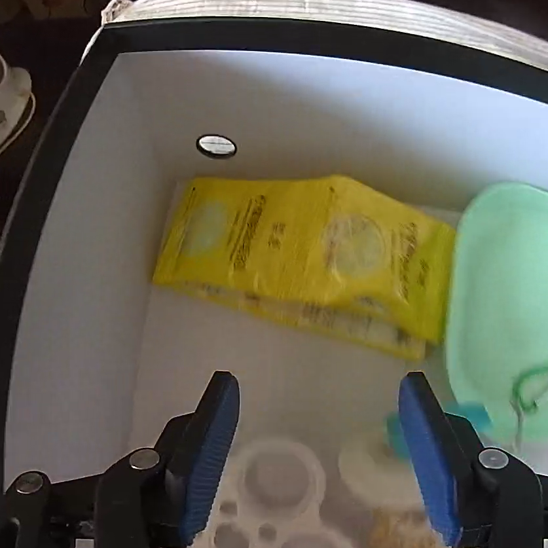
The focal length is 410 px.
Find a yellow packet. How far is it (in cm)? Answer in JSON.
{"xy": [308, 256], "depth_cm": 20.6}
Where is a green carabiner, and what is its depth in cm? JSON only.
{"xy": [543, 377], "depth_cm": 21.3}
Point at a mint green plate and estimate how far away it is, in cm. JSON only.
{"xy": [543, 315], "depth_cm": 22.4}
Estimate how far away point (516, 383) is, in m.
0.211
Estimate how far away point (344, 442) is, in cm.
19.9
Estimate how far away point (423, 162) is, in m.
0.223
